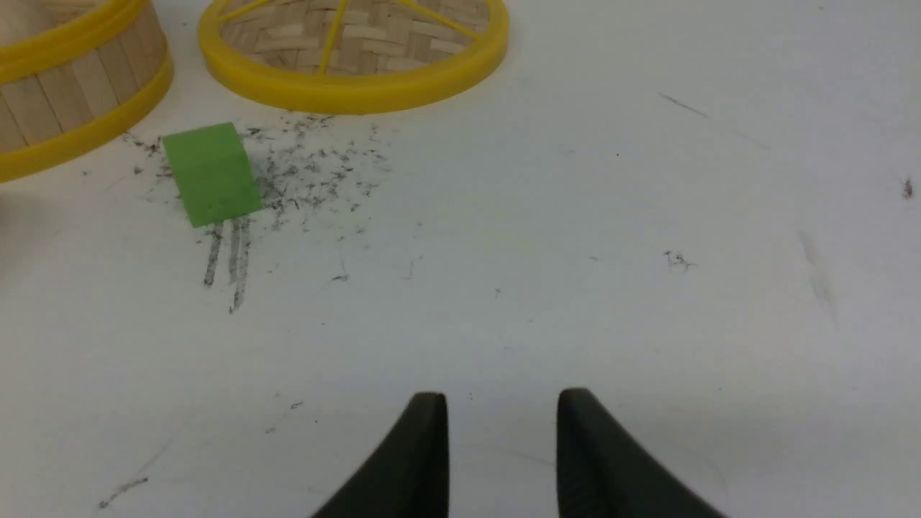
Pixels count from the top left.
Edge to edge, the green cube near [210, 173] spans 4 centimetres.
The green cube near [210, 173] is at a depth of 31 centimetres.
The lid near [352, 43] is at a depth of 42 centimetres.
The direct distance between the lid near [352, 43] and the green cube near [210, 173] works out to 15 centimetres.
